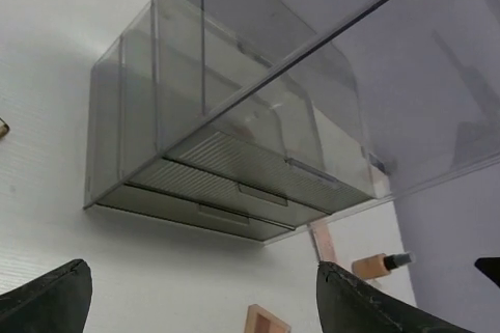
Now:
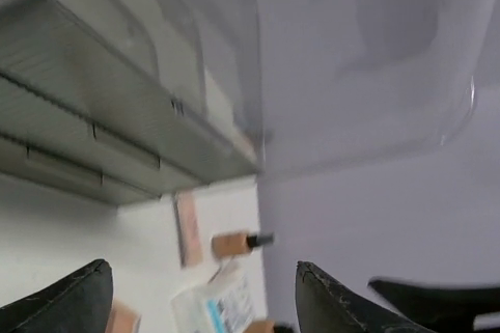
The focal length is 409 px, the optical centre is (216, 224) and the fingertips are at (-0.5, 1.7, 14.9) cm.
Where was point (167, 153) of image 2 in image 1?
[292, 194]
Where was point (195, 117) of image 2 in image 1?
[303, 167]
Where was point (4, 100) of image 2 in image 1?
[186, 177]
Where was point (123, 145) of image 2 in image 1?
[259, 194]
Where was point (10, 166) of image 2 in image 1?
[191, 219]
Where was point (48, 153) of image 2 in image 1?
[211, 206]
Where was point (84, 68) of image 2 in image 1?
[229, 152]
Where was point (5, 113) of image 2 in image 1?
[187, 185]
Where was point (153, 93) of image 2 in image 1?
[272, 157]
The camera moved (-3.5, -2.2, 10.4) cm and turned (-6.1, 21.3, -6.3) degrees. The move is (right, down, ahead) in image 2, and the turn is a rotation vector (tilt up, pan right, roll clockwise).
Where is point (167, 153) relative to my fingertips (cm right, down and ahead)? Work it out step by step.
Match in image 1: (292, 194)
Lens distortion: small
Corrected for the turn = (292, 194) rotated by (6.1, -21.3, 6.3) degrees = (144, 150)
Parallax in x = 144 − 167 = -23 px
Pixels from centre = 144 − 216 = -72 px
Depth = (focal length × move right − pixels from centre × move ahead) / parallax = (409 × (-3.5) − (-72) × 10.4) / (-23) = (-1431.5 − (-748.8)) / (-23) = -682.7 / (-23) = 29.7 cm
Right of the camera = (x − centre x) × depth / focal length = (167 − 216) × 29.7 / 409 = -3.6 cm
Down from the camera = (y − centre y) × depth / focal length = (153 − 224) × 29.7 / 409 = -5.2 cm
Offset = (right, down, depth) − fingertips = (-3.6, -5.2, 29.7) − (-0.5, 1.7, 14.9) = (-3.1, -6.9, 14.8) cm
Is that point where the fingertips would close? no
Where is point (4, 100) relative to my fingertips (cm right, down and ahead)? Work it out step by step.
Match in image 1: (186, 177)
Lens distortion: small, but the point shifts too little to triangulate reliably
Depth ≈ 19.6 cm
Right of the camera ≈ -10.3 cm
Down from the camera ≈ -6.1 cm
Offset = (right, down, depth) − fingertips = (-10.3, -6.1, 19.6) − (-0.5, 1.7, 14.9) = (-9.8, -7.8, 4.7) cm
Is that point where the fingertips would close? no
